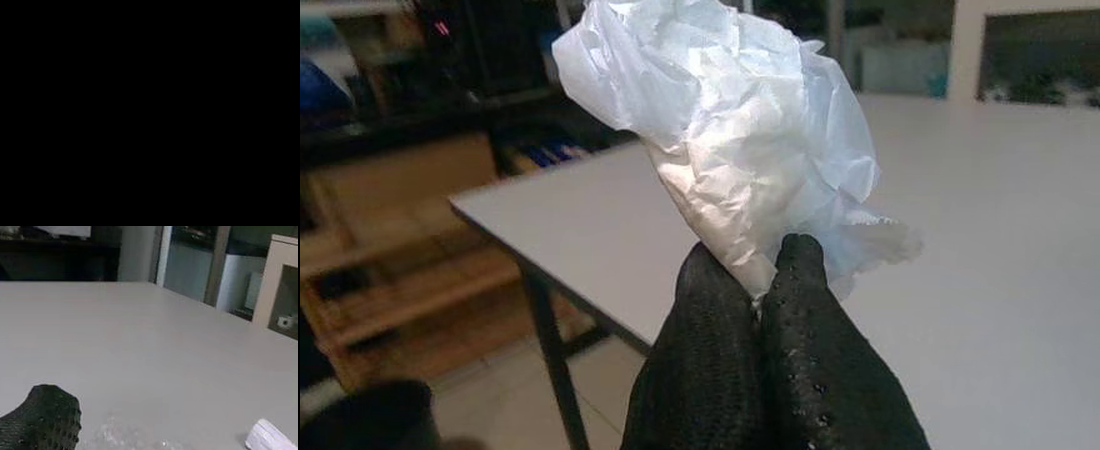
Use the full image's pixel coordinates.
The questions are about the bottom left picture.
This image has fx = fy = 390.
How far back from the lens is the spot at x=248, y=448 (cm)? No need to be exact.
36 centimetres
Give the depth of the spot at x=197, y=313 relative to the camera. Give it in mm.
828 millimetres
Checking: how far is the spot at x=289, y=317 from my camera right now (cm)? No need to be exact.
125 centimetres
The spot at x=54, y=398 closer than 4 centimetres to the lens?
nope
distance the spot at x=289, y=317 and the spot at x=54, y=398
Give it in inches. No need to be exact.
50 inches
